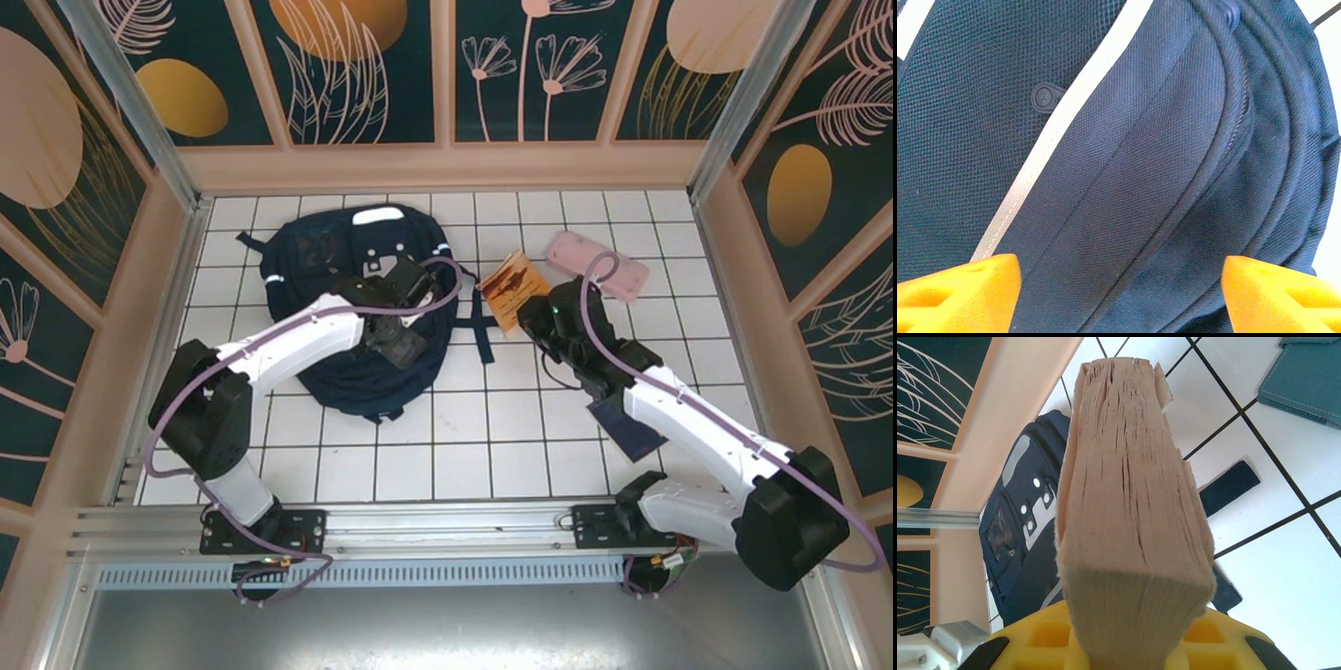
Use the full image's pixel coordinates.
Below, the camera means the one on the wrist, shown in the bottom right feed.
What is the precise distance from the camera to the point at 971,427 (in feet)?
1.874

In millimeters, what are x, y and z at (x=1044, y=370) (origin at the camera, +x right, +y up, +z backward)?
(-138, 254, -509)

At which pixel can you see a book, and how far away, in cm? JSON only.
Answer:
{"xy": [1126, 510], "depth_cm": 5.6}

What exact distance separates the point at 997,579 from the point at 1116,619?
1.643 ft

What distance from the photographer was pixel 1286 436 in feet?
0.697

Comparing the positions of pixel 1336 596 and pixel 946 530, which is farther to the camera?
pixel 946 530

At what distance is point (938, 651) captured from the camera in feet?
0.629

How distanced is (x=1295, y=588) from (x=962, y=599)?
0.775 m

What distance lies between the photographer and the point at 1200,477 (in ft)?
0.874

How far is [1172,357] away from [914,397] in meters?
0.461

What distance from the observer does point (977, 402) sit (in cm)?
52.7

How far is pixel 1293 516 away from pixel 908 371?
581 millimetres

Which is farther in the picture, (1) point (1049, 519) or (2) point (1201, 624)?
(1) point (1049, 519)

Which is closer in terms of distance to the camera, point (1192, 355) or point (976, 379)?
point (1192, 355)

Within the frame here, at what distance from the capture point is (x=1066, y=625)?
68 mm

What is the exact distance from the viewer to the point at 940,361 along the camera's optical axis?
44.6 centimetres

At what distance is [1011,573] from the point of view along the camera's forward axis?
44.9 cm

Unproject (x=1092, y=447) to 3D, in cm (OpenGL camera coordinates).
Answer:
(-0.6, 1.4, -6.6)
